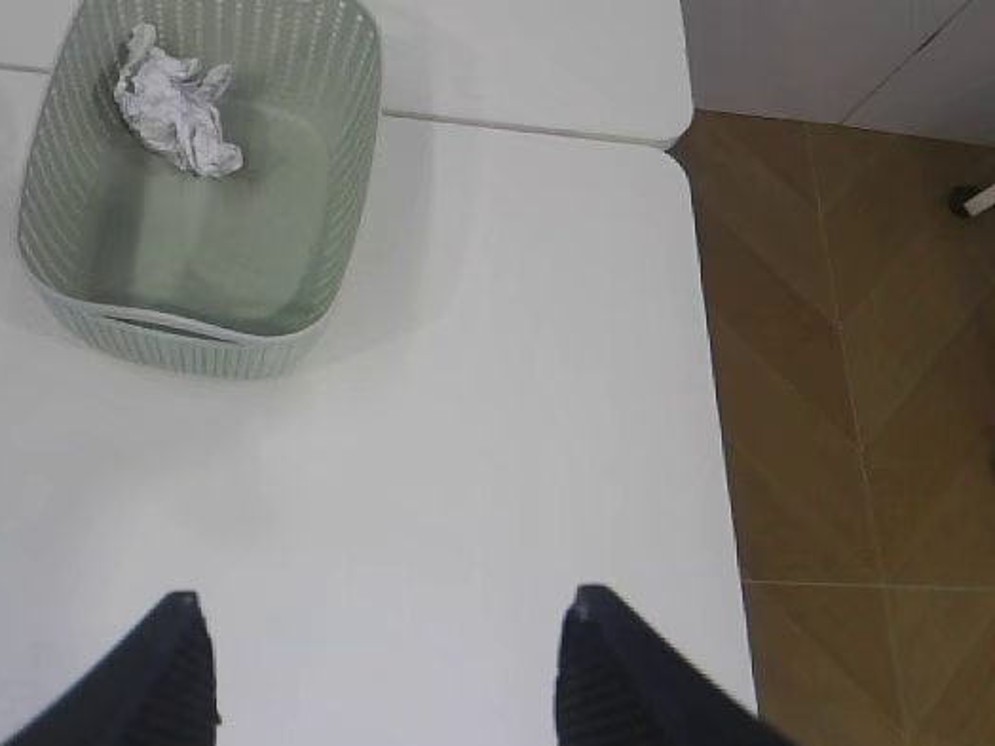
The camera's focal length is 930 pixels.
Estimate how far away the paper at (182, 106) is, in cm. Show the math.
Real size ~ 5.4 cm
Edge pixels: (157, 153), (202, 70)
Size in the image = sqrt((202 - 157)**2 + (153 - 70)**2) = 94 px
Depth = focal length * real size / size in the image = 930 * 5.4 / 94 = 53.4 cm
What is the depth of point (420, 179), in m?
0.566
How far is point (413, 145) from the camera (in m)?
0.573
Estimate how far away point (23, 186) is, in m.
0.418
